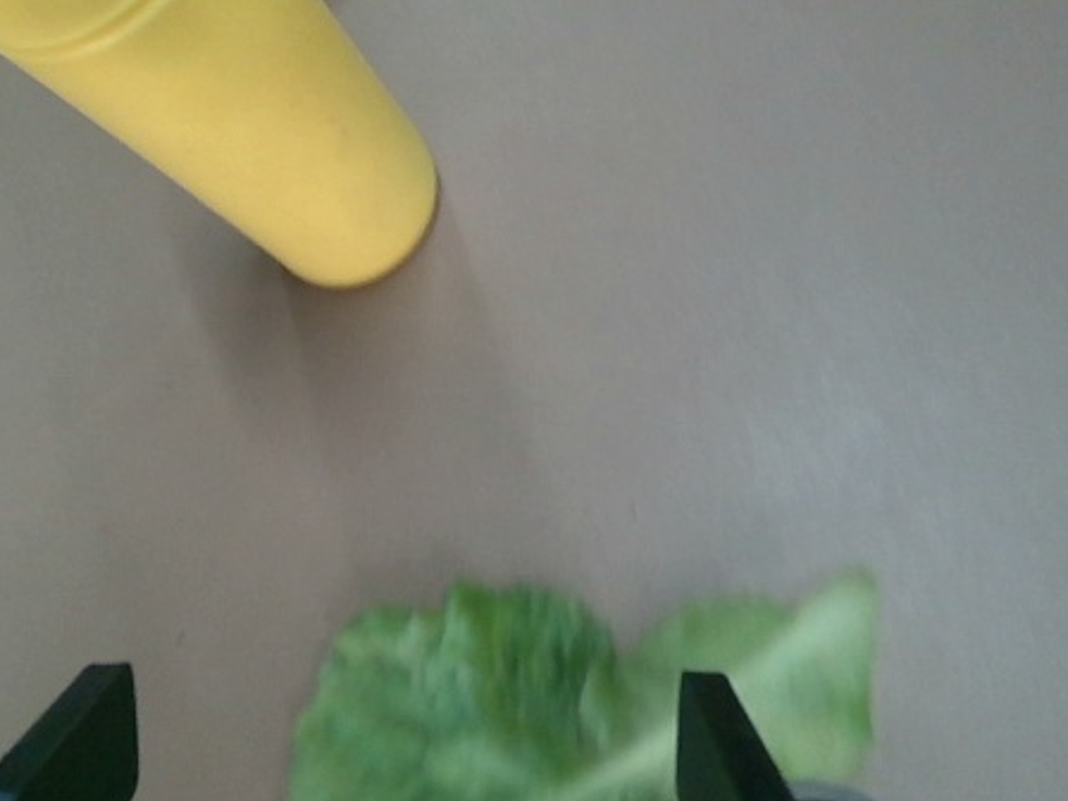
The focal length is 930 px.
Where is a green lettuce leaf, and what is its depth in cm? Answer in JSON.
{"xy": [485, 754], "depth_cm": 23.9}
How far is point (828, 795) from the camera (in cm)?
22.3
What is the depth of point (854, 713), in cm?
21.6
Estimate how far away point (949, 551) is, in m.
0.235
